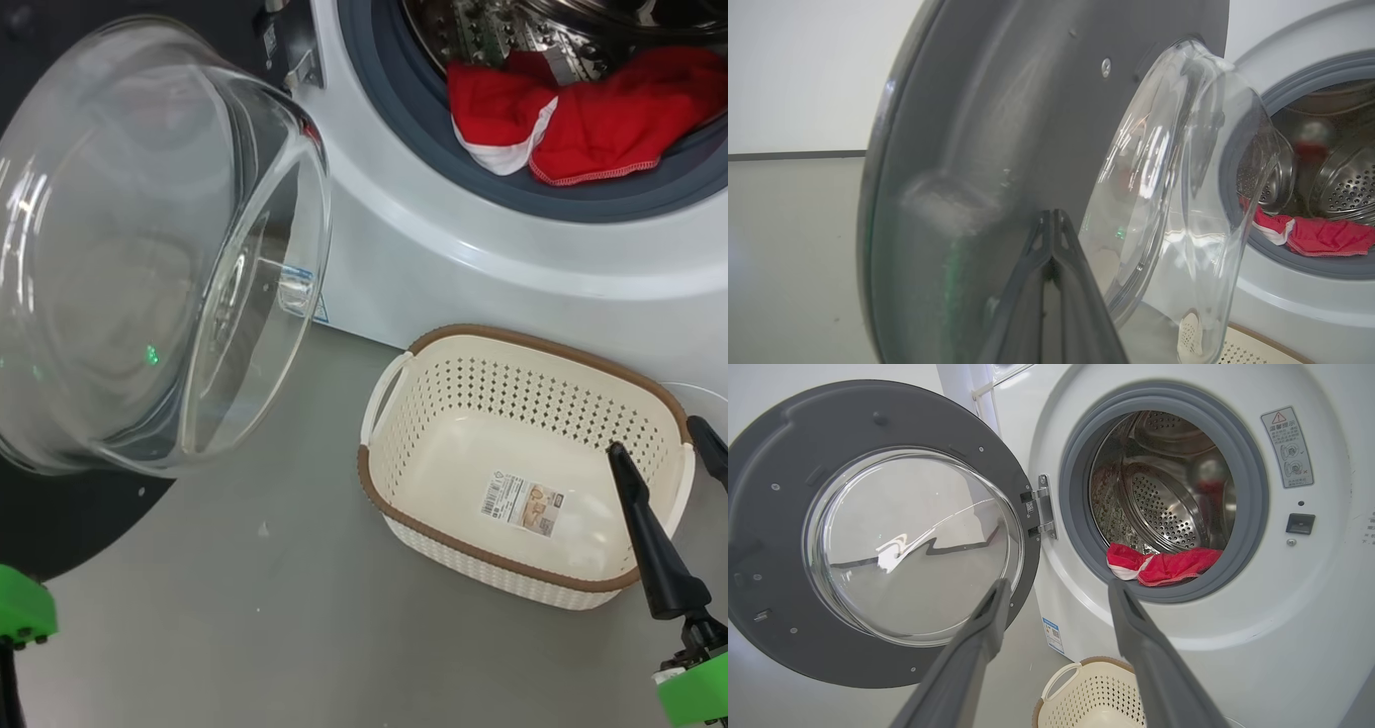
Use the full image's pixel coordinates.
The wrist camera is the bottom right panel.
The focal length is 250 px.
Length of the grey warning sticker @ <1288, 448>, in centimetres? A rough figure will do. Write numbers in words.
Eight centimetres.
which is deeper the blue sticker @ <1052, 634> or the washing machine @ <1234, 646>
The blue sticker.
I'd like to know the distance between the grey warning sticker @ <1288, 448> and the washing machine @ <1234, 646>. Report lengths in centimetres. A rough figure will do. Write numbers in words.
Twenty-six centimetres.
